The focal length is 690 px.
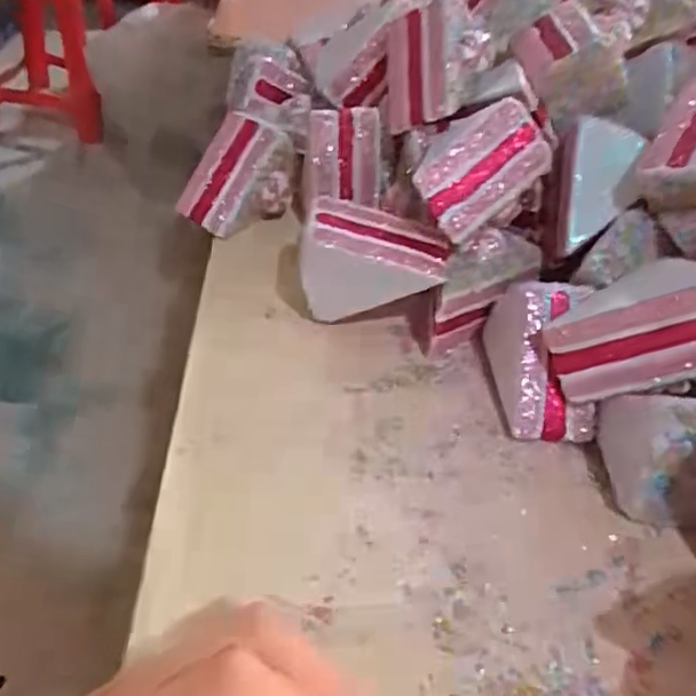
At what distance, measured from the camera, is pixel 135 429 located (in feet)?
5.92

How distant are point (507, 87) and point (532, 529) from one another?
0.903 ft

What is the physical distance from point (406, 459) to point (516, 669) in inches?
4.55

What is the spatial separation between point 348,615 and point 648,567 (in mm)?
149

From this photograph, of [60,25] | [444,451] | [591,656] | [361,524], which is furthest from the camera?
[60,25]

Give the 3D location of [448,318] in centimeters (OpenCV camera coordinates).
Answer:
(5.9, -1.7, 40.5)

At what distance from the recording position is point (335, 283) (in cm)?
43.2

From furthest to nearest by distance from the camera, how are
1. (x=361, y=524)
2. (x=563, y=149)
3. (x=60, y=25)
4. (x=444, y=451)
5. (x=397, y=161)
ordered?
1. (x=60, y=25)
2. (x=397, y=161)
3. (x=563, y=149)
4. (x=444, y=451)
5. (x=361, y=524)

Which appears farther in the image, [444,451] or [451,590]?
[444,451]

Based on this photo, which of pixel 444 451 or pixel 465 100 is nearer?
pixel 444 451

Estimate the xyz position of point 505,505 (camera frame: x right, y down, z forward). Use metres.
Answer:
(0.079, 0.079, 0.347)

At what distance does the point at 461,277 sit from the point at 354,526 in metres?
0.15

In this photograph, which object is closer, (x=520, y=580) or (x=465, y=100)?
(x=520, y=580)

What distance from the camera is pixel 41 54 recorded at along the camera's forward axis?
251.0cm

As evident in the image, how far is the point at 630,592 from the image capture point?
32.3cm

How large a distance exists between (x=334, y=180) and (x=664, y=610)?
33.0cm

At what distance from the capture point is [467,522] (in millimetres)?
339

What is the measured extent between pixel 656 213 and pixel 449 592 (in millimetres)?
243

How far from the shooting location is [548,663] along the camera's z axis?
11.60 inches

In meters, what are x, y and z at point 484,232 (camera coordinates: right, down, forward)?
(0.082, -0.069, 0.418)

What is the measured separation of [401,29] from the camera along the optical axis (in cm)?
48.1

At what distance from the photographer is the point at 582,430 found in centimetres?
38.4

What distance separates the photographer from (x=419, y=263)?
41.4cm
